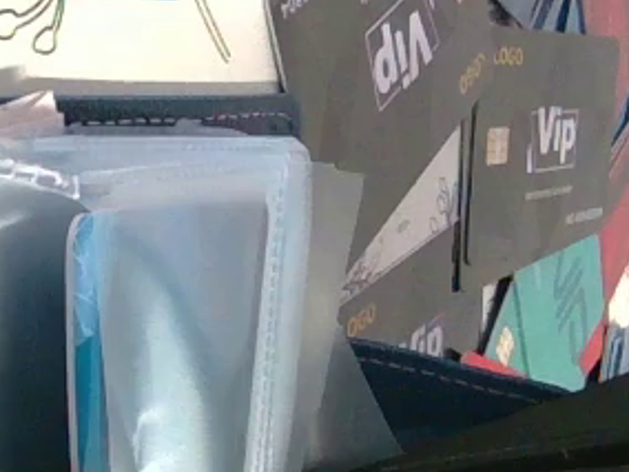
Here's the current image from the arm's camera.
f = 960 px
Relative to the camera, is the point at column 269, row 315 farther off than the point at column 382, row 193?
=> no
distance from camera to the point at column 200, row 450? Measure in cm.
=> I'd estimate 11.9 cm.
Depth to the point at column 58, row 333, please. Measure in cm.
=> Roughly 9.3 cm.
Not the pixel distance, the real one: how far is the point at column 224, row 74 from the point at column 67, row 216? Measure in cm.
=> 4.8 cm
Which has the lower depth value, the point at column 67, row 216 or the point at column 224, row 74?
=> The point at column 67, row 216 is closest.
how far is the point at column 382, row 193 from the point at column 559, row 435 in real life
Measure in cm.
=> Looks like 5.3 cm.
